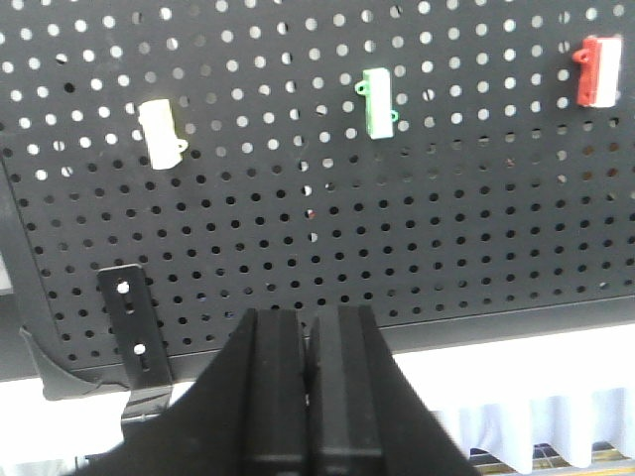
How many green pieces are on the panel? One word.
One
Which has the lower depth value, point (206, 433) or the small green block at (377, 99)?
point (206, 433)
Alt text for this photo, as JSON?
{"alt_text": "A dark perforated panel with small colored pieces attached, seen above a robot's black gripper"}
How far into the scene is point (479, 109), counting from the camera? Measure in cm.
29.4cm
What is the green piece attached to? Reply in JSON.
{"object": "green piece", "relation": "on", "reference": "dark perforated panel"}
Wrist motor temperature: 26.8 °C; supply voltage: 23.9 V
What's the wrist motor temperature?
26.8 °C
